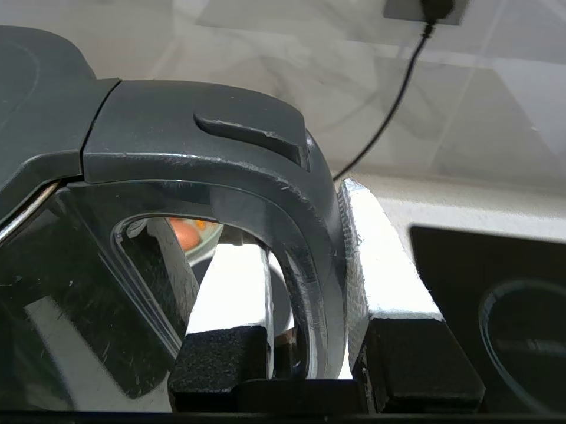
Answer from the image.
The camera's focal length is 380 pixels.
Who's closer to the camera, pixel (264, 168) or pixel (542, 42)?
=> pixel (264, 168)
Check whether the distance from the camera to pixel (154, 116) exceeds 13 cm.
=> no
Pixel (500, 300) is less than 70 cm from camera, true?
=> yes
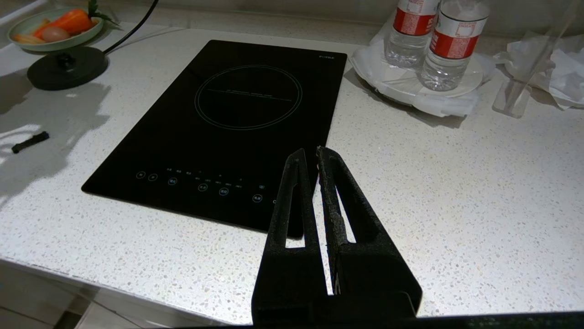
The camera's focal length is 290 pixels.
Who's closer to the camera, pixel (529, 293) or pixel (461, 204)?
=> pixel (529, 293)
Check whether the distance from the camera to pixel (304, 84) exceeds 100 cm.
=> no
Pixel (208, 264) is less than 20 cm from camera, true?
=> no
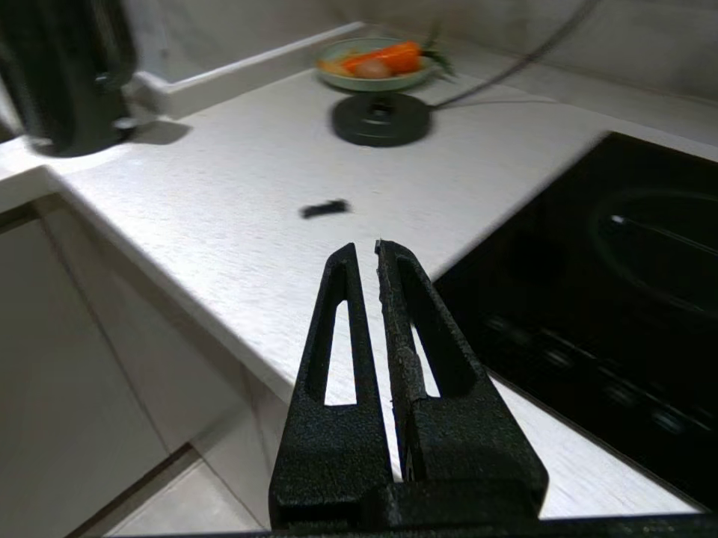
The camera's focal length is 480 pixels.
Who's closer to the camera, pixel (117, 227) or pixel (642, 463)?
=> pixel (642, 463)
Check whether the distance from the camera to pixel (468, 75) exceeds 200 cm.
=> no
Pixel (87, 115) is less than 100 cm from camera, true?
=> yes
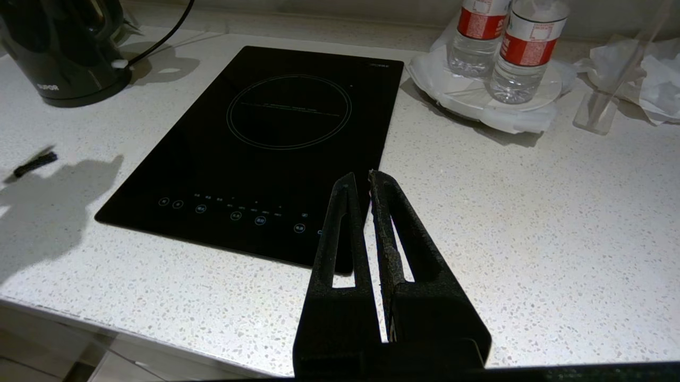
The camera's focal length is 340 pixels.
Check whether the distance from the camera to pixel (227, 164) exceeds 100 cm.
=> no
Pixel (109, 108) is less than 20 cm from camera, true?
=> no
